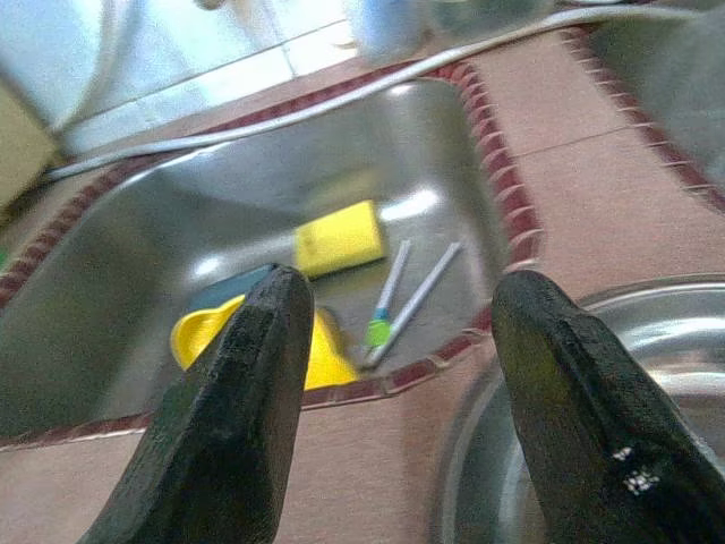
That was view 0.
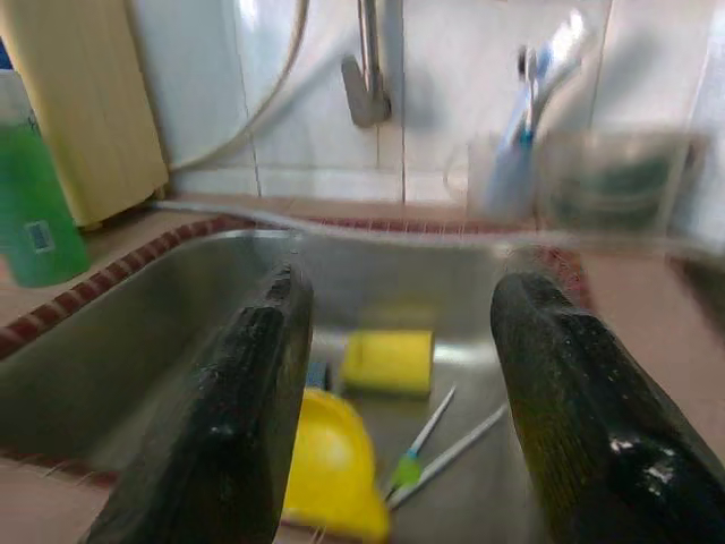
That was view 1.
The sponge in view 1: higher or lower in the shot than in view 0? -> Lower
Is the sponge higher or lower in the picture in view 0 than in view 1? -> Higher
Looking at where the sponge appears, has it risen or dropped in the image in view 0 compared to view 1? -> Risen
